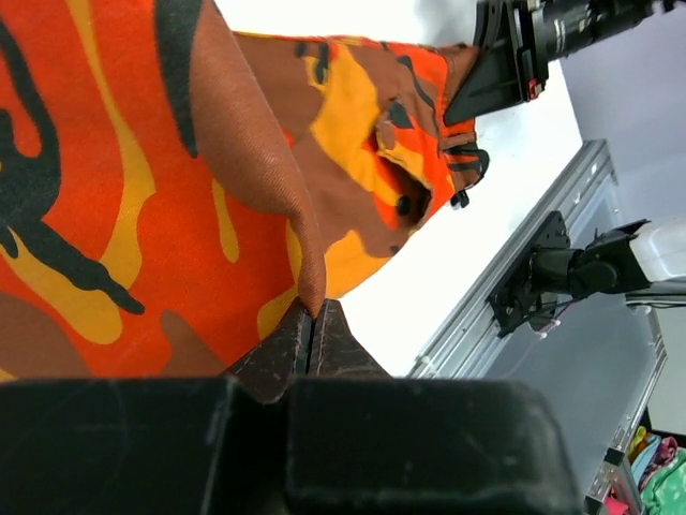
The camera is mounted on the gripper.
Which is nearer in depth, point (45, 193) or point (676, 214)?
=> Point (45, 193)
From where the camera sits, does point (139, 268) lie nearer than point (420, 203)?
=> Yes
Answer this for the image: point (48, 17) closer to the camera than point (560, 364)?
=> Yes
how about the trousers at pixel (130, 193), is it farther than 20 inches from the camera
=> No
please estimate depth for point (577, 123)
Use inches. Roughly is fine. Say it as you would aloud.
=> Twenty-eight inches
Please estimate how far the trousers at pixel (130, 193) lies from point (577, 123). Use inches. Roughly is fine. Say it as you would aloud.
=> Twenty-nine inches
